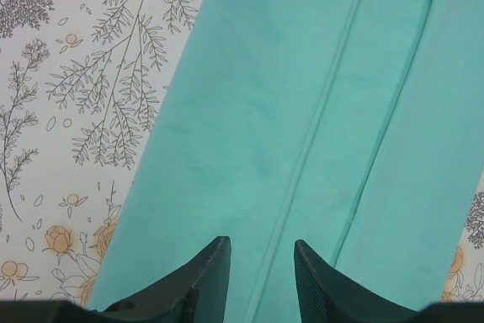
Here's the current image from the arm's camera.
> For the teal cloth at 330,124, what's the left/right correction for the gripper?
right 5.2 cm
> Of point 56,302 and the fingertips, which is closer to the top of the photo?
the fingertips
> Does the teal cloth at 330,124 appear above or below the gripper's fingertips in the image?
above
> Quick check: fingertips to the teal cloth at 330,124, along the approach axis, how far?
12.6 cm
